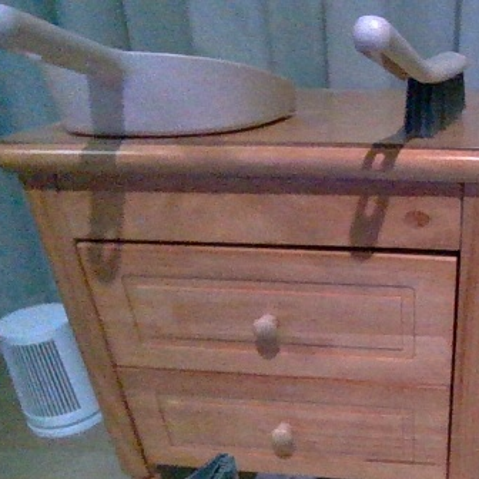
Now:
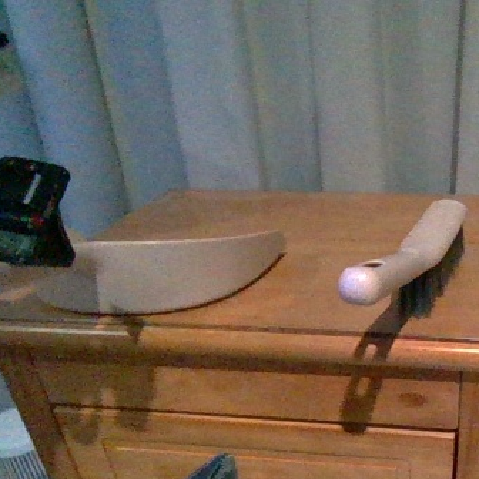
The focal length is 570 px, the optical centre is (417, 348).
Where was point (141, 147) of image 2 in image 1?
hidden
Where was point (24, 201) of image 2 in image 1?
moved
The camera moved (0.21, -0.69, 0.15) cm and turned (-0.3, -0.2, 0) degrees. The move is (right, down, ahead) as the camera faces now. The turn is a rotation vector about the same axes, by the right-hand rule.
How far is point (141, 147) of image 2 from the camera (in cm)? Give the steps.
Match in image 1: hidden, so can't triangulate
Depth ≈ 79.2 cm
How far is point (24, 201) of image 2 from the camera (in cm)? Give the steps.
Match in image 1: it moved, so can't triangulate
Depth ≈ 30.3 cm
